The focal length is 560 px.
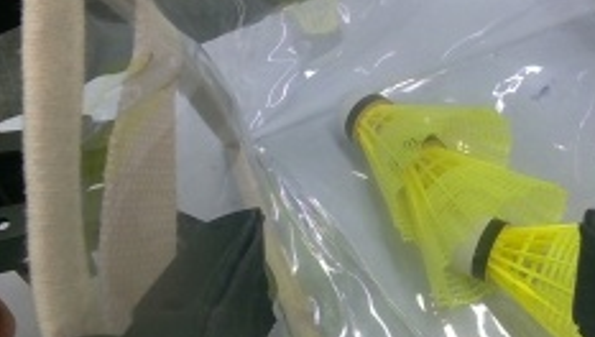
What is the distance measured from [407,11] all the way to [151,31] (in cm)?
21.5

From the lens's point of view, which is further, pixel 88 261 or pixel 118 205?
pixel 118 205

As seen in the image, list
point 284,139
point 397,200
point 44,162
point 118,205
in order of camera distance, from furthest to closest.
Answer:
point 284,139 > point 397,200 > point 118,205 > point 44,162

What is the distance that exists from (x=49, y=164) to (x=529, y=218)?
174 mm

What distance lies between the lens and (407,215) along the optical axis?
221 mm

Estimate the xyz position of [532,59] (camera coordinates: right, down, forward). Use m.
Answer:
(0.123, -0.057, 0.282)

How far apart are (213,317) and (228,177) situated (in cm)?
21.7

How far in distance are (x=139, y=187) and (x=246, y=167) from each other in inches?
6.01

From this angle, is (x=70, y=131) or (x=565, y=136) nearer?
(x=70, y=131)

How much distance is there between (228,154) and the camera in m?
0.289

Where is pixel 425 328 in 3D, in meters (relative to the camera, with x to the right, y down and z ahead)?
(0.054, 0.067, 0.224)

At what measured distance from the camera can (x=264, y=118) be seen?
0.301 meters

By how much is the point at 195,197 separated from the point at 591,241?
8.68 inches

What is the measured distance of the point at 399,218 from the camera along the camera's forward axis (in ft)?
0.733

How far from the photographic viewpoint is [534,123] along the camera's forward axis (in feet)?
0.862

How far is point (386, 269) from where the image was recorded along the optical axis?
0.241m

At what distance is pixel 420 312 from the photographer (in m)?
0.228

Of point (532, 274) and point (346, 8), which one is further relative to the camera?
point (346, 8)

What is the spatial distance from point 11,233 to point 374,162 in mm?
138

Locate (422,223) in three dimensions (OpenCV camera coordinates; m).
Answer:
(0.050, 0.022, 0.215)

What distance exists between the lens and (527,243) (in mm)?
198

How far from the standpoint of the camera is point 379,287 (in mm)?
238

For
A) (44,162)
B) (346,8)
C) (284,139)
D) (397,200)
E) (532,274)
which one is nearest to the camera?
(44,162)
